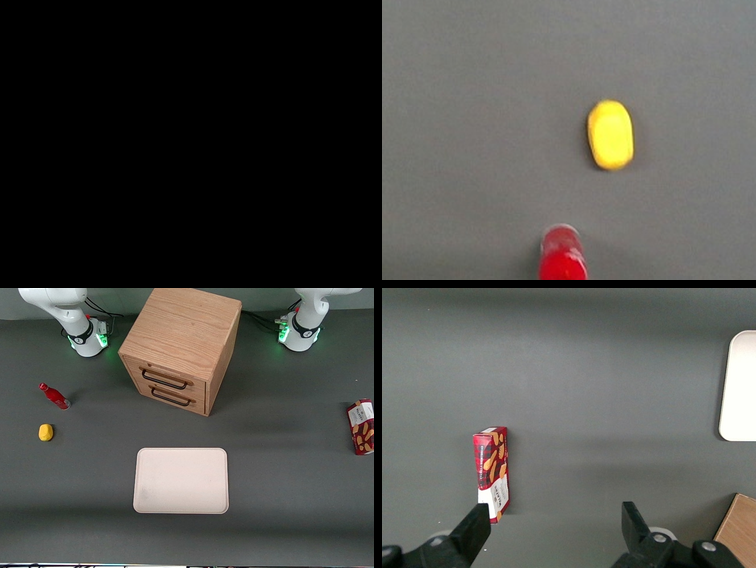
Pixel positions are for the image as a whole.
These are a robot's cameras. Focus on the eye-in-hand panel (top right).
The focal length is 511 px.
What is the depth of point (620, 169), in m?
0.64
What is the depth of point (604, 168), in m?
0.64
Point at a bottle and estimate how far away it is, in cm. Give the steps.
Position in the image: (562, 267)
Edges: (538, 272), (587, 272)
Apparent span = 587 - 538 = 49 px
Physical span: about 5.1 cm
Distance = focal length * physical span / apparent span = 511 * 5.1 / 49 = 53.2 cm
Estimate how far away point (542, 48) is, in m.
0.61
